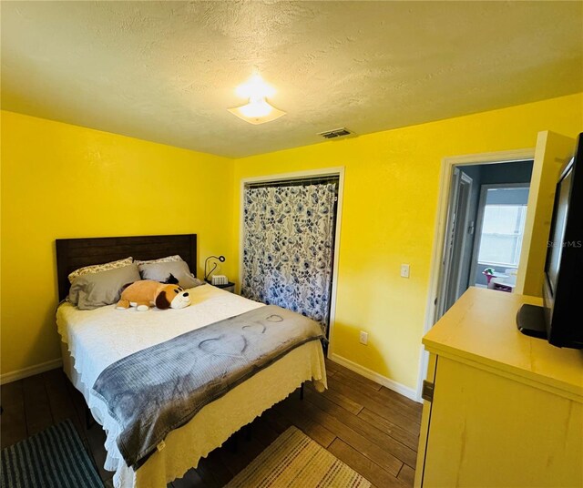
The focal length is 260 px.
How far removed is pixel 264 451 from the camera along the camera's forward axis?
1691 mm

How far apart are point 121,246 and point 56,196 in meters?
0.69

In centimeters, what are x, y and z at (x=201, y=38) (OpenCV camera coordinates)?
(-40, -92, 116)

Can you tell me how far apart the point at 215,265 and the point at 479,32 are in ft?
11.1

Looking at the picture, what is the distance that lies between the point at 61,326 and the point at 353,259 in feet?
8.54

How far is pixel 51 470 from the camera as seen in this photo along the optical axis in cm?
150

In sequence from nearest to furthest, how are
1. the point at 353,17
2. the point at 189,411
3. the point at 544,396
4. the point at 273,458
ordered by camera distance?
1. the point at 544,396
2. the point at 353,17
3. the point at 189,411
4. the point at 273,458

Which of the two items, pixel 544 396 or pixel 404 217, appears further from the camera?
pixel 404 217

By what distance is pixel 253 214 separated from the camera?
11.4 feet

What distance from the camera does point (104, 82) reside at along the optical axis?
1.57 metres

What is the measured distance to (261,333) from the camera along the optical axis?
6.01 ft

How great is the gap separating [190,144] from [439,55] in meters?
2.51

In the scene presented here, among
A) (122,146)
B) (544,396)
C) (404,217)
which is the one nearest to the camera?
(544,396)

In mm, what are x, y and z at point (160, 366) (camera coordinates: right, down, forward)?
(-710, 665, 1411)

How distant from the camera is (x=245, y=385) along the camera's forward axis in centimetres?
152

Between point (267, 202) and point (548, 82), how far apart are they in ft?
8.35

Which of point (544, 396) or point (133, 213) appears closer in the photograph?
point (544, 396)

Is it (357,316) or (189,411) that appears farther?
(357,316)

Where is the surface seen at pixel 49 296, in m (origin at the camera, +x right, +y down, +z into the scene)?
(-2.22, 0.48, 2.39)

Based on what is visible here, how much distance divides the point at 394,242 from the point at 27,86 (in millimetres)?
2838

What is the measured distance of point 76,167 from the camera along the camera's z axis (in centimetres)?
242

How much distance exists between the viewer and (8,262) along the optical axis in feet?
7.14

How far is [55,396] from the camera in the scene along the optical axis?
6.91 ft
